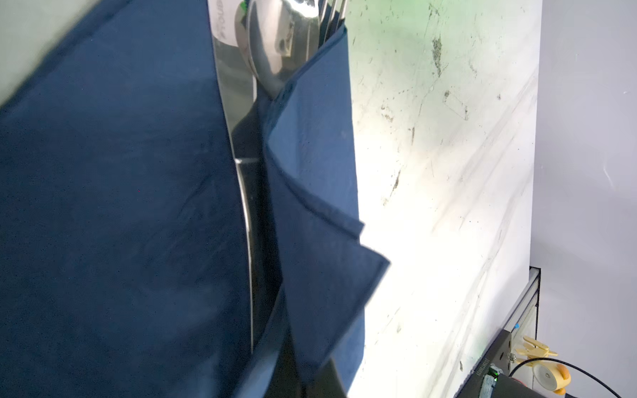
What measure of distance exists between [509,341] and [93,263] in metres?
0.495

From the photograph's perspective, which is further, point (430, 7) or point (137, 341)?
point (430, 7)

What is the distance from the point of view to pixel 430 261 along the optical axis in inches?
8.55

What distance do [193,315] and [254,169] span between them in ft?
0.190

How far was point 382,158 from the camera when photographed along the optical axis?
0.161 metres

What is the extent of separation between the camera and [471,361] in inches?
11.75

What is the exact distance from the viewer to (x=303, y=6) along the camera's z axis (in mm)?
89

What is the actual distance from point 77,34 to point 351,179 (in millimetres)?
117

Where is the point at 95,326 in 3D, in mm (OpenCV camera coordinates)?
(-69, 37, 72)

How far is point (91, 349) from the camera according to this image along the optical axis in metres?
0.072

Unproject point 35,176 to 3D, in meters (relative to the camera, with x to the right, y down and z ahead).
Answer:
(-0.076, -0.006, 0.060)

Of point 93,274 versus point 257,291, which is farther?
point 257,291

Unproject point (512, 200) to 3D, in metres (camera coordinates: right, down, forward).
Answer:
(0.282, 0.001, 0.363)

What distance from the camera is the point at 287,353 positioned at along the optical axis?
73mm

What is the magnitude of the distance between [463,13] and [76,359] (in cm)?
32.7

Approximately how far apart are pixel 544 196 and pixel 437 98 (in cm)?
45.3

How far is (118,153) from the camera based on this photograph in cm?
7.1

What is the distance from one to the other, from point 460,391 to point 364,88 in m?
0.327

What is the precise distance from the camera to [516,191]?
0.374m

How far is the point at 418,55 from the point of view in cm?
17.9

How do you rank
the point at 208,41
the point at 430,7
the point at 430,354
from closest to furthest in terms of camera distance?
the point at 208,41 < the point at 430,7 < the point at 430,354

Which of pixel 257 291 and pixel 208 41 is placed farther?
pixel 257 291

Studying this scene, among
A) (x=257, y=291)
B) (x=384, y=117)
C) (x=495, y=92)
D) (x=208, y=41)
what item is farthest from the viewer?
(x=495, y=92)
